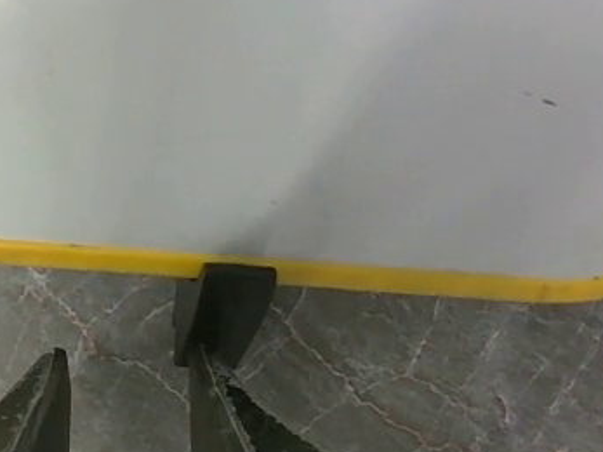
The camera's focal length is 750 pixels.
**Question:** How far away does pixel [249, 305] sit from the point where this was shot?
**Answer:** 5.7in.

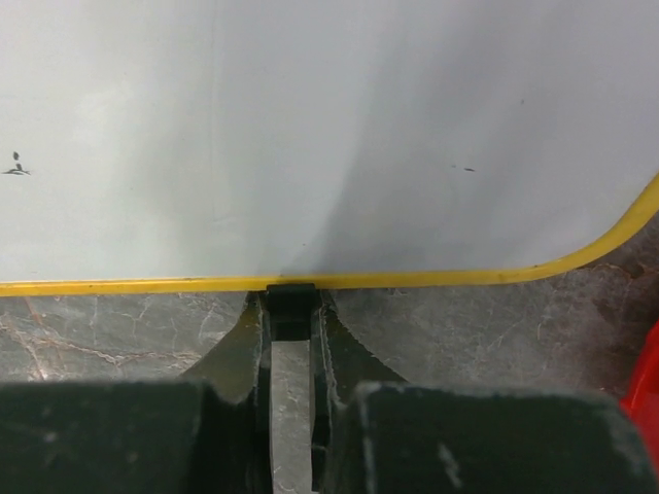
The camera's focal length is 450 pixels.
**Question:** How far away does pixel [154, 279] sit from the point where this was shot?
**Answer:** 5.3in.

